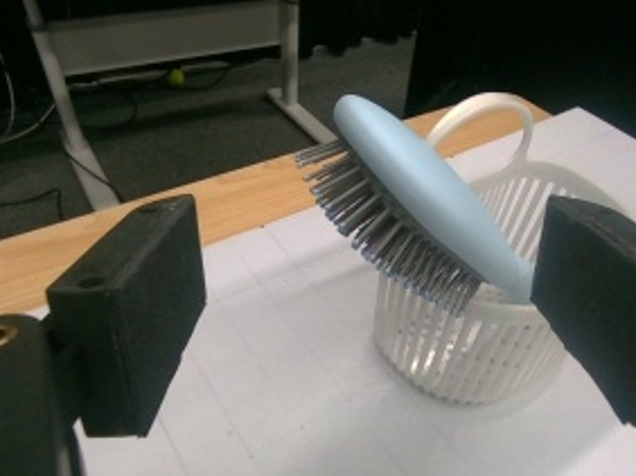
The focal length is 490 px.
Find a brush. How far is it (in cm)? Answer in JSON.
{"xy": [420, 192], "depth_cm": 15.1}
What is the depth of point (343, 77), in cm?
209.1
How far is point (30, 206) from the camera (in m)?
1.332
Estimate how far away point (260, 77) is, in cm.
200.4
